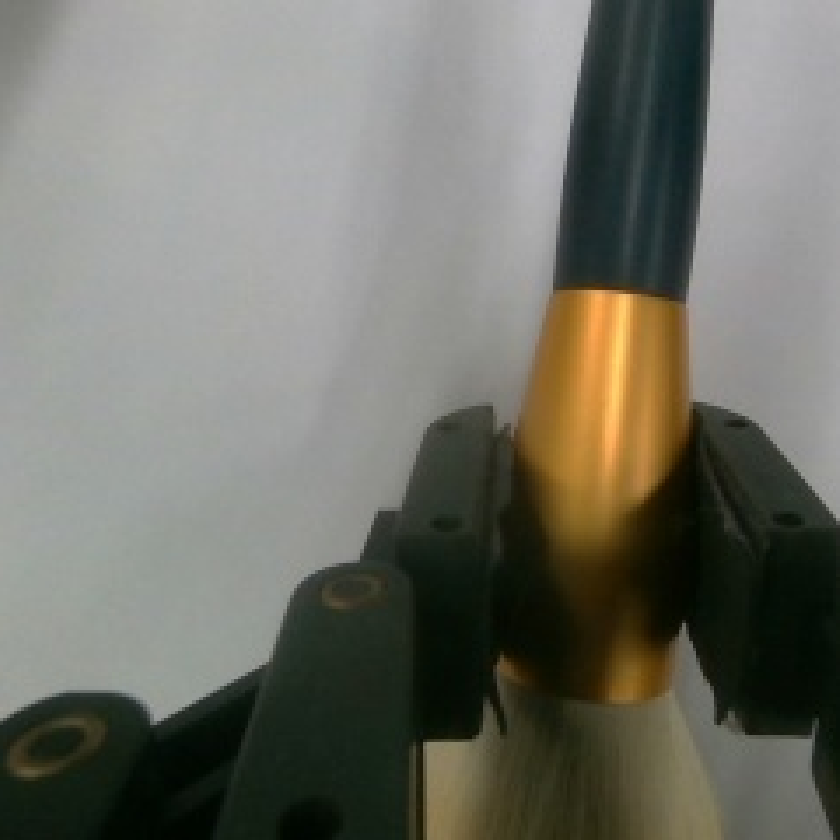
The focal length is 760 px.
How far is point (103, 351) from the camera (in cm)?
11.9
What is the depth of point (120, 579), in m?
0.120
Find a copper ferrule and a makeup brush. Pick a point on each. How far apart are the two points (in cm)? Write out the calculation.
Copper ferrule: pixel (593, 614), depth ~ 8.2 cm
Makeup brush: pixel (589, 775), depth ~ 7.9 cm
Offset across the image ~ 1.6 cm
Depth offset = 8.2 - 7.9 = 0.3 cm
Total distance = sqrt(offset across the image**2 + depth offset**2) = sqrt(1.6**2 + 0.3**2) = 1.6 cm
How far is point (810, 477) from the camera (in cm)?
13.7
